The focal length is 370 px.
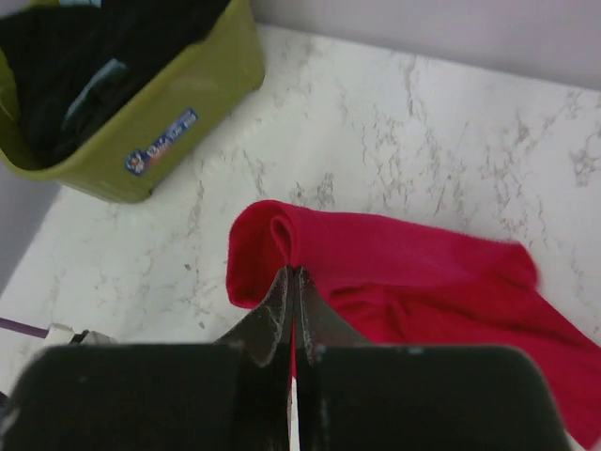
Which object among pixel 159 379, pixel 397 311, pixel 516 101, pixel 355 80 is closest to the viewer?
pixel 159 379

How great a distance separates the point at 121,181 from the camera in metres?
0.498

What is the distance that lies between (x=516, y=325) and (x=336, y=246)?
1.069ft

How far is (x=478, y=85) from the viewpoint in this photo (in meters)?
0.513

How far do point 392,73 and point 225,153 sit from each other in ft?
0.919

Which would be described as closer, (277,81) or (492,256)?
(492,256)

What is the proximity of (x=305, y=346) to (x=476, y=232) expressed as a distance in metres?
0.446

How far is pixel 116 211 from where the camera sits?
1.923ft

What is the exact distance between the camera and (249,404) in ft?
0.144

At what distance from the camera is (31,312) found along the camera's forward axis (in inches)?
22.45

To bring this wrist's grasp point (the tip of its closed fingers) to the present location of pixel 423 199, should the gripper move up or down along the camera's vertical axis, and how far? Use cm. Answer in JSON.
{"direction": "up", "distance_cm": 5.6}

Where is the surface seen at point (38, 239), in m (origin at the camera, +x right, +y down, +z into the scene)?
(-0.433, 0.021, 0.606)

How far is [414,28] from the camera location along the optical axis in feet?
1.688

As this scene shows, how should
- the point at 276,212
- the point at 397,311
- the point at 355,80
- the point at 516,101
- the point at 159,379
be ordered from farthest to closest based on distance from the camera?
the point at 355,80
the point at 516,101
the point at 397,311
the point at 276,212
the point at 159,379

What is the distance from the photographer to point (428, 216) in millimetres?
480

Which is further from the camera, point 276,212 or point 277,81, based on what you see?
point 277,81

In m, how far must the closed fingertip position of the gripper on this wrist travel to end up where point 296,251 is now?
0.011

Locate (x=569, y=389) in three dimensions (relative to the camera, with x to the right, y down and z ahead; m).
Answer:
(0.278, 0.167, 0.373)

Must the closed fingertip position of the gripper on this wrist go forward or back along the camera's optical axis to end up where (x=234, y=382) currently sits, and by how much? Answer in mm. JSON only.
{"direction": "back", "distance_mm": 114}

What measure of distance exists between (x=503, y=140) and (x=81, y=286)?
648 mm

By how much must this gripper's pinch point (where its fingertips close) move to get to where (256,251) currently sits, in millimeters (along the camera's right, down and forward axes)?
(-17, -9, 19)

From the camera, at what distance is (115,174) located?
1.570 ft

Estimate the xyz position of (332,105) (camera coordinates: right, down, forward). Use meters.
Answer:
(0.051, -0.182, 0.553)

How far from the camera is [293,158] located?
0.544 meters

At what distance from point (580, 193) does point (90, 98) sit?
24.33 inches

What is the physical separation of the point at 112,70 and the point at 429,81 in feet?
1.397
